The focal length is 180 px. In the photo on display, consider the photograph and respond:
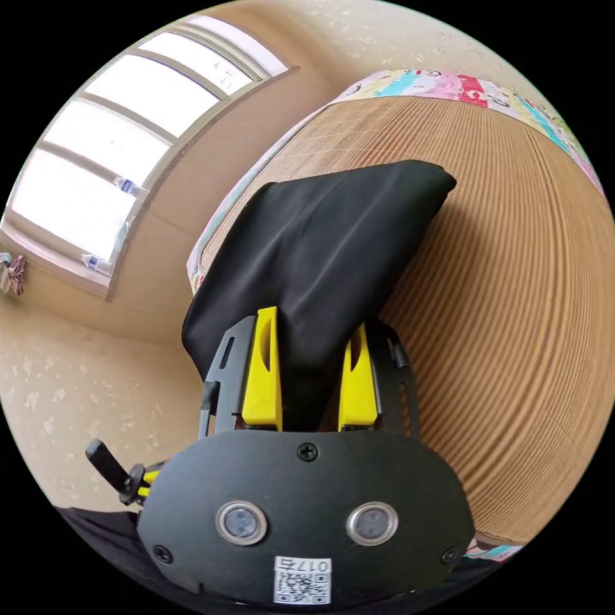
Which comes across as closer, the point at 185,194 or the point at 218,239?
the point at 218,239

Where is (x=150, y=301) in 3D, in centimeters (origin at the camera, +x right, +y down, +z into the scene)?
(-92.8, -7.2, 82.7)

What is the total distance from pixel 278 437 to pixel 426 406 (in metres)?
0.147

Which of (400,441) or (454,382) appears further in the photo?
(454,382)

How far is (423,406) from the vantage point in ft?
0.416

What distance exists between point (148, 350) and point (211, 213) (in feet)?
3.172

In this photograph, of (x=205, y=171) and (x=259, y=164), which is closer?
(x=259, y=164)

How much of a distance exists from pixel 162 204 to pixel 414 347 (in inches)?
44.13

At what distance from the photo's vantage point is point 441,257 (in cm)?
15.2

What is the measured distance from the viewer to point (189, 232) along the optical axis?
0.782m

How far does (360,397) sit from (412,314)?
0.126m

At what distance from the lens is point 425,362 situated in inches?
5.45

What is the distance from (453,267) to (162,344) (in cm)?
146.5

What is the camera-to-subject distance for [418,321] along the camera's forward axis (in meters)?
0.152

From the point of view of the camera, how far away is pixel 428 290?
0.153 metres

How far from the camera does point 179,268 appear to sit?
2.775ft

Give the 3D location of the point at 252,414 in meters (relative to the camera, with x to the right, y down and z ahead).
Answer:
(-0.021, 0.038, 0.060)

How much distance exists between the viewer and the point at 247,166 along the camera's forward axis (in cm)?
74.7

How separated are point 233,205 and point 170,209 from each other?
0.559 m

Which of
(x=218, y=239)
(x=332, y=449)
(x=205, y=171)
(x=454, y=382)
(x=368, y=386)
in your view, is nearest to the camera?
(x=332, y=449)

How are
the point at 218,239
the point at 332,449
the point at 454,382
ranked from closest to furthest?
the point at 332,449
the point at 454,382
the point at 218,239

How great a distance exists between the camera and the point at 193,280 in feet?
1.462

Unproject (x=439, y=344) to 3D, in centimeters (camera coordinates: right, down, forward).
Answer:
(12.0, 2.8, 13.6)
